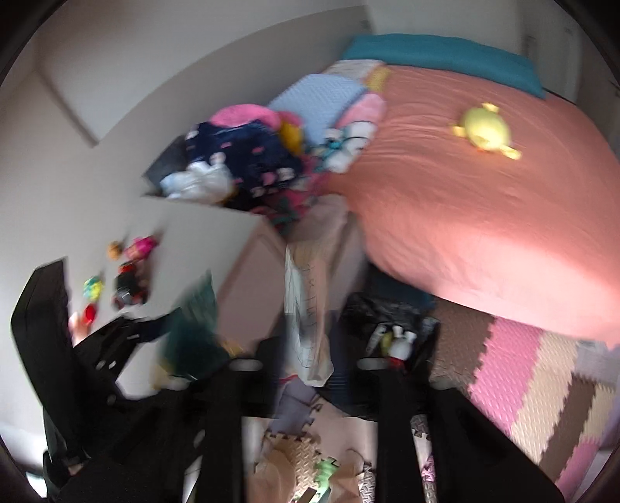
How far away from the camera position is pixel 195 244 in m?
0.346

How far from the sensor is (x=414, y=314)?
688 mm

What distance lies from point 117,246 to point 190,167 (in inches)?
11.96

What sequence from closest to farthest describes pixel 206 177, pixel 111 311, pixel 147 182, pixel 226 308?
pixel 226 308, pixel 111 311, pixel 206 177, pixel 147 182

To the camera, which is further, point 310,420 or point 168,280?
point 310,420

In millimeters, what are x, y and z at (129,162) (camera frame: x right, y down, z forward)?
(-503, -275, 482)

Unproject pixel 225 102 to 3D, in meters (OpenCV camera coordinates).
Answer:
(-0.300, -0.569, 0.678)

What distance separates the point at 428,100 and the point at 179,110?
1.018 meters

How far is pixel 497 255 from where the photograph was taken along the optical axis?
1.662 ft

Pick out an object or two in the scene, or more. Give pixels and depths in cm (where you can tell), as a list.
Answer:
- black trash bag (391, 313): 74.5 cm
- white bag (305, 309)
- salmon-pink cover (484, 216): 50.6 cm
- white cabinet (202, 247): 33.6 cm
- yellow plush toy (484, 129): 52.9 cm

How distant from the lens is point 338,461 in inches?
26.94

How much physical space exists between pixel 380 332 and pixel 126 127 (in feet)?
3.577

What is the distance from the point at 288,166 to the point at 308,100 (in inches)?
14.65

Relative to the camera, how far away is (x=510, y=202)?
489 millimetres

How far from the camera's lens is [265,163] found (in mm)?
517

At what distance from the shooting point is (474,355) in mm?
707

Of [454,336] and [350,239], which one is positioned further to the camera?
[454,336]

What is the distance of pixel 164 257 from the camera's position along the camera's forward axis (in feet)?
1.180
